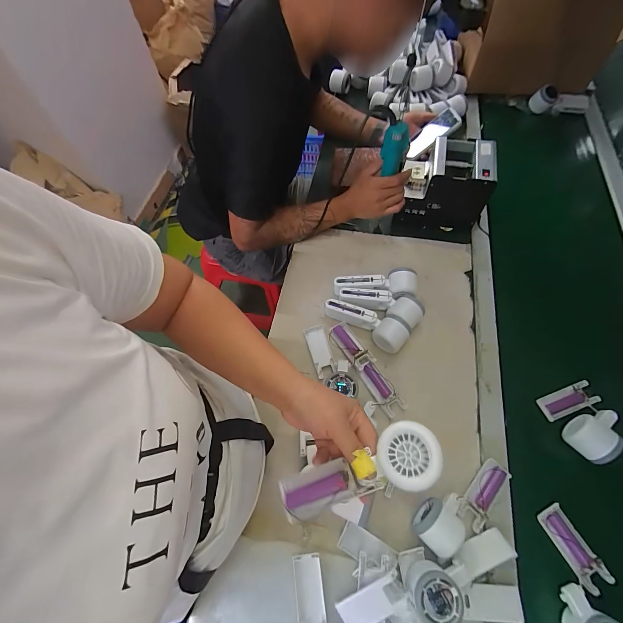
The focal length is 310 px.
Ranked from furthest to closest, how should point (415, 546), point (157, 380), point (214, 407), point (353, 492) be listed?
point (415, 546) > point (214, 407) > point (353, 492) > point (157, 380)

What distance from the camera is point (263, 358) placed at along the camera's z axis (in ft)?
1.097

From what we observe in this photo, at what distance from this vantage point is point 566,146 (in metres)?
0.994

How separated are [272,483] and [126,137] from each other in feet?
6.571

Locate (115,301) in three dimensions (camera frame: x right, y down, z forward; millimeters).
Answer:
(-152, -8, 241)

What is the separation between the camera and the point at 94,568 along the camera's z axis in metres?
0.168

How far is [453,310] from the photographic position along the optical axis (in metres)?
0.617

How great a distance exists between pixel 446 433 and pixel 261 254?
0.633 m

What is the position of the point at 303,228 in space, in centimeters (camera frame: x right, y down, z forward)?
(-1.7, -18.8, 70.0)

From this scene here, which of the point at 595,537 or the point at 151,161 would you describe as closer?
the point at 595,537

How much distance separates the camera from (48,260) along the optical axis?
0.183 m

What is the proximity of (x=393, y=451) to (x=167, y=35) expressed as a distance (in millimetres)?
2205

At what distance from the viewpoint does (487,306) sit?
25.27 inches

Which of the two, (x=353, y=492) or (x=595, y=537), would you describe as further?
(x=595, y=537)

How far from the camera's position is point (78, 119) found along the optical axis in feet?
5.405

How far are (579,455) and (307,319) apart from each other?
1.669ft

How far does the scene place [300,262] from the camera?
0.715 metres

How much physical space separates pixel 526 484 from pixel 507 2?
41.38 inches

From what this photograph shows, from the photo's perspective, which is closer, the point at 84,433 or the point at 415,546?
the point at 84,433

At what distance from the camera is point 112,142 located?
1.729 meters

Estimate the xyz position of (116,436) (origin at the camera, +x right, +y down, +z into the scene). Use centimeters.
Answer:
(-11.8, 7.5, 18.6)

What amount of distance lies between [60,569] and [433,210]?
0.759 metres

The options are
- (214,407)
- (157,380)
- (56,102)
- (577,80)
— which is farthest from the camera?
(56,102)
